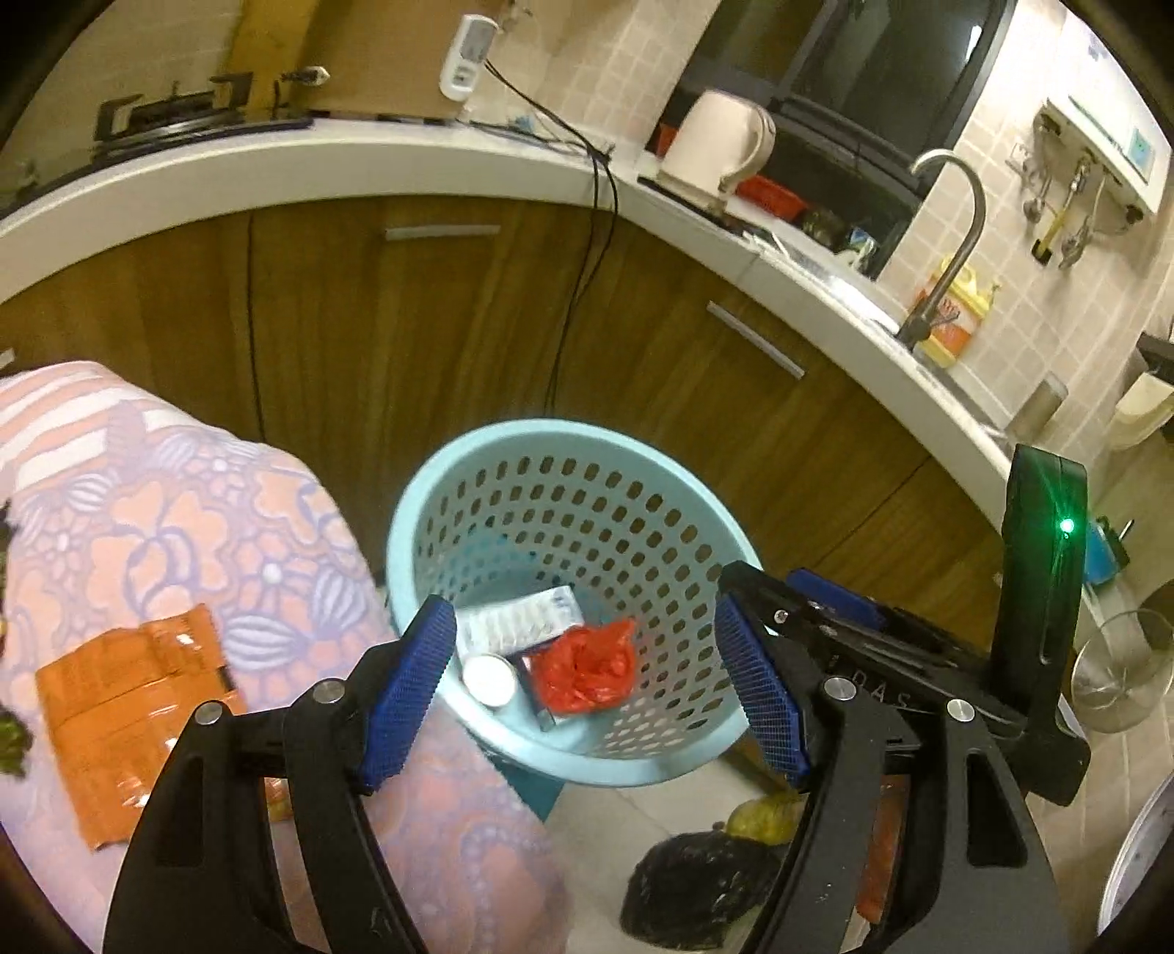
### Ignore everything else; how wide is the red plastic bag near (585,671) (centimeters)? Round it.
10 cm

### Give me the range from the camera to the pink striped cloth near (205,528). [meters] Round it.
Estimated at 0.14 m.

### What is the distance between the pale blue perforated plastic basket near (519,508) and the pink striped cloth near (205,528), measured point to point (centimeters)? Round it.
~27 cm

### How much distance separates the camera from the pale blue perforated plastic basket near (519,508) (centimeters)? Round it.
Its depth is about 39 cm.

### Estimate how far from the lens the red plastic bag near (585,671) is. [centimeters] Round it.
It's 39 cm away.

